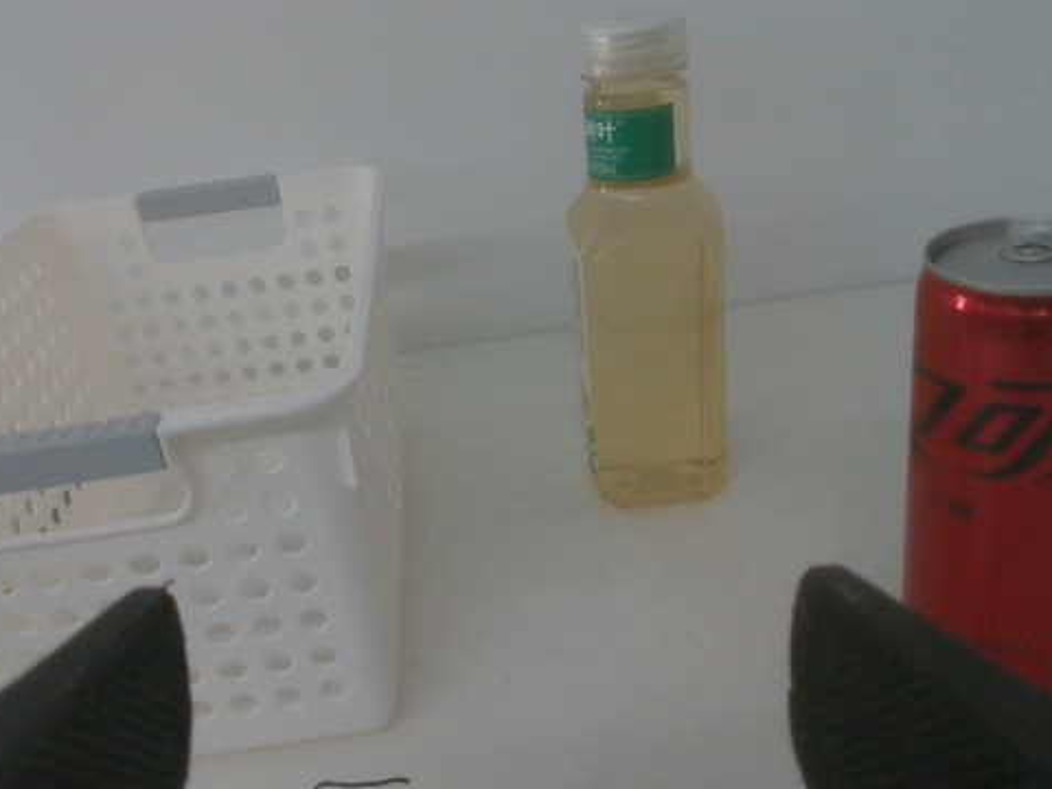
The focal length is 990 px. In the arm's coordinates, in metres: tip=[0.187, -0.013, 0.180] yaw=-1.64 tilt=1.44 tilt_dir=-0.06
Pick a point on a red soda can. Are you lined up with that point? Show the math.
Red soda can: pixel (1031, 288)
Where the gripper would land if it went straight down: below the image
Error right in the image ~ 0.139 m
Error up in the image ~ 0.144 m
Image right, in the arm's axes = (cos(yaw), sin(yaw)) = (cos(-1.64), sin(-1.64)) = (-0.069, -0.998)
Image up, in the arm's axes = (-sin(yaw), cos(yaw)) = (0.998, -0.069)
Move = error right * image right + error up * image up = 0.139 * (-0.069, -0.998) + 0.144 * (0.998, -0.069) = (0.134, -0.149) m
Target = tip + move = (0.187, -0.013) + (0.134, -0.149) = (0.321, -0.162) m
Distance to move = sqrt(0.134**2 + (-0.149)**2) = 0.200 m
Lined up (within 0.02 m)? 0.200 >= 0.02, so no
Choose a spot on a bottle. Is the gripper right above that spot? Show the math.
Bottle: pixel (645, 211)
Where the gripper would land if it went straight down: below the image
Error right in the image ~ 0.064 m
Error up in the image ~ 0.274 m
Image right, in the arm's axes = (cos(yaw), sin(yaw)) = (cos(-1.64), sin(-1.64)) = (-0.069, -0.998)
Image up, in the arm's axes = (-sin(yaw), cos(yaw)) = (0.998, -0.069)
Move = error right * image right + error up * image up = 0.064 * (-0.069, -0.998) + 0.274 * (0.998, -0.069) = (0.269, -0.083) m
Target = tip + move = (0.187, -0.013) + (0.269, -0.083) = (0.456, -0.096) m
Distance to move = sqrt(0.269**2 + (-0.083)**2) = 0.282 m
Lined up (within 0.02 m)? 0.282 >= 0.02, so no
